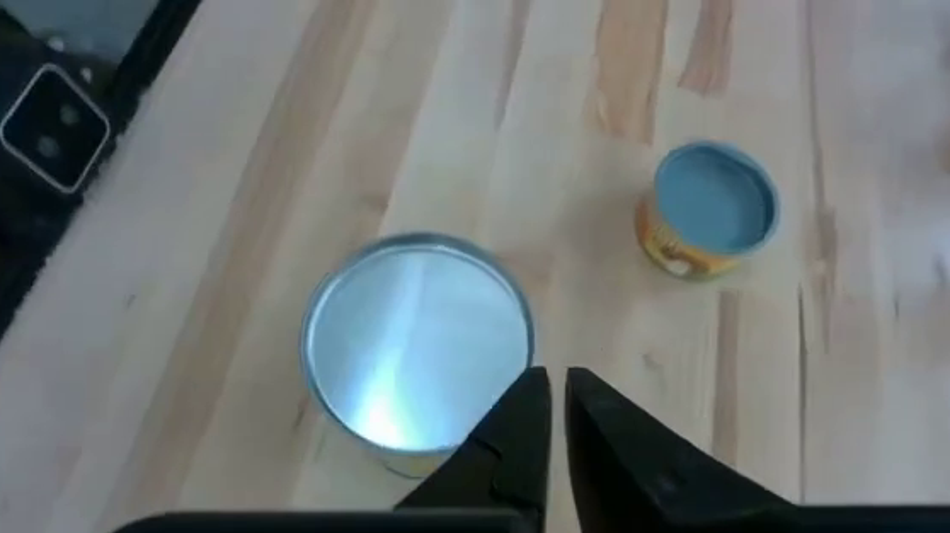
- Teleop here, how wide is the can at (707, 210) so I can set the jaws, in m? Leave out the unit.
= 0.060
